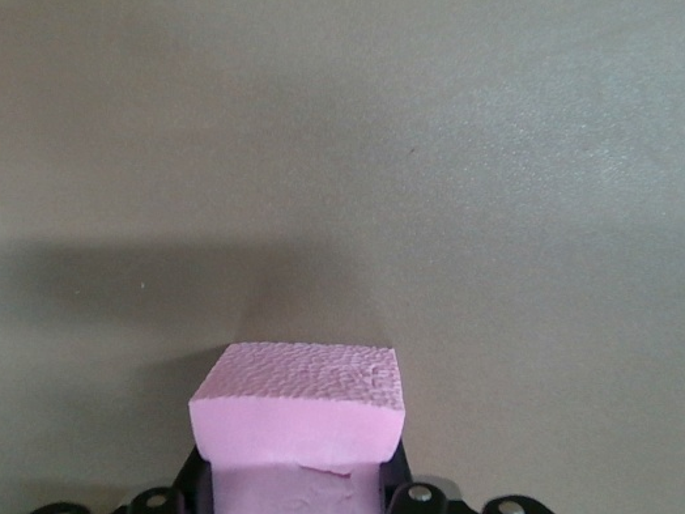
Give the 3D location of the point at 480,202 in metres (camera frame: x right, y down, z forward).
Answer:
(0.049, -0.020, 0.182)

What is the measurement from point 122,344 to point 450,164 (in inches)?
5.41

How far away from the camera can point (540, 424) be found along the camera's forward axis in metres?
0.19

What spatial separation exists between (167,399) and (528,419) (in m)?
0.14

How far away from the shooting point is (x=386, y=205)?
7.16 inches

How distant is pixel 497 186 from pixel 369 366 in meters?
0.08

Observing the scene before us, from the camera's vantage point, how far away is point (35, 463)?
0.19 meters

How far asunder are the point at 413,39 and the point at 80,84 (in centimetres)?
11.9

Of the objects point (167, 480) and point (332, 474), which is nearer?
point (332, 474)

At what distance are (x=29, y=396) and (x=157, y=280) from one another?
0.07 metres

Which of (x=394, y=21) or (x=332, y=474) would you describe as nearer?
(x=332, y=474)

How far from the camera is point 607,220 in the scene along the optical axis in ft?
0.60

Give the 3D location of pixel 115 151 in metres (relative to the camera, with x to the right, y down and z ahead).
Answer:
(-0.081, -0.038, 0.180)

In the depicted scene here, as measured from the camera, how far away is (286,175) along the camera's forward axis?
0.18 meters

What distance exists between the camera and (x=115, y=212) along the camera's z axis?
18.2cm

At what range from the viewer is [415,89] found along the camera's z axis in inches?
7.01

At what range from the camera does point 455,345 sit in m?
0.19

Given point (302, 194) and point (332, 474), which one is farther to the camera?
point (302, 194)

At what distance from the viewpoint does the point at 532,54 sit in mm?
177

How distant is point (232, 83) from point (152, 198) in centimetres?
5.0

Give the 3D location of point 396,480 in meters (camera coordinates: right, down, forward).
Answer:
(0.013, 0.055, 0.124)
